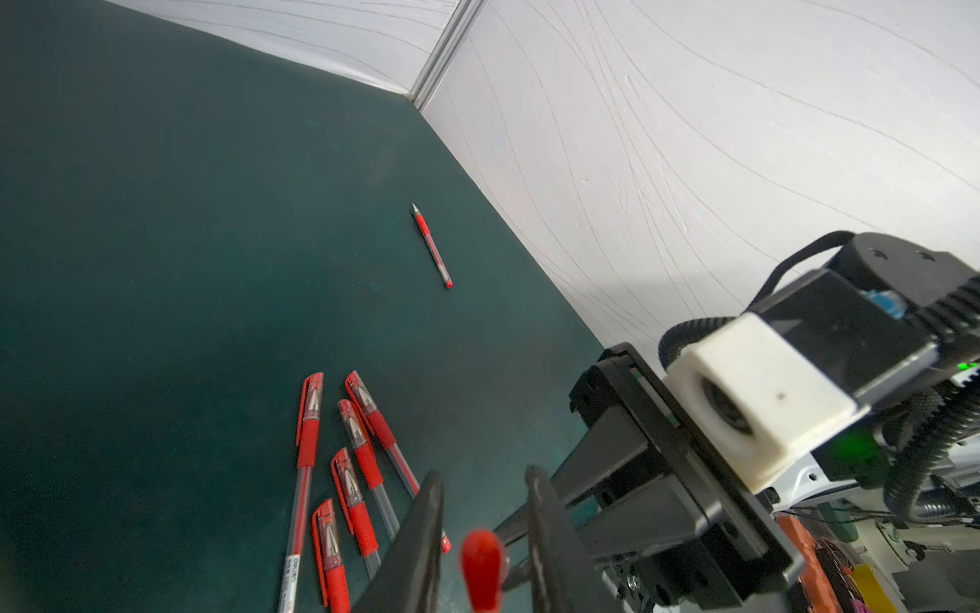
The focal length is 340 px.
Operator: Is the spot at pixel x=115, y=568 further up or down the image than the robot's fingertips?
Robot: down
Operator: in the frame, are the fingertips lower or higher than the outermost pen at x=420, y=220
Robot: lower
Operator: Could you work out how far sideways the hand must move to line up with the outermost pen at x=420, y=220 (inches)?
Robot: left by 3 in
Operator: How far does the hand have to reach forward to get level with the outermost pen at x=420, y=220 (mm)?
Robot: 402 mm
